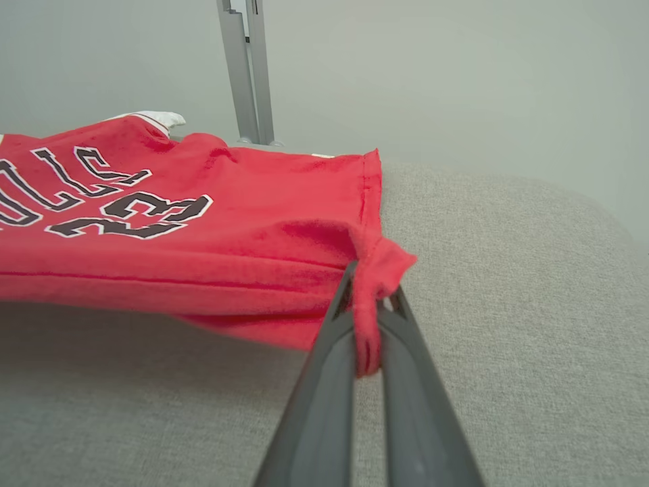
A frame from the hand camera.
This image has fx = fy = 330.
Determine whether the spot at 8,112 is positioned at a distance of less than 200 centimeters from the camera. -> Yes
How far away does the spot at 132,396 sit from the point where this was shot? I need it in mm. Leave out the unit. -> 176
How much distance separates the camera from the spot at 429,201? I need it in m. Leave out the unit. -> 0.319
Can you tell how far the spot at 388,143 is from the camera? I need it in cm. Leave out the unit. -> 67.8
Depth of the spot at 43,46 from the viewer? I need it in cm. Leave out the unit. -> 69.1
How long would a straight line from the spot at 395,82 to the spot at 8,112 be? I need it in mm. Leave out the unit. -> 881
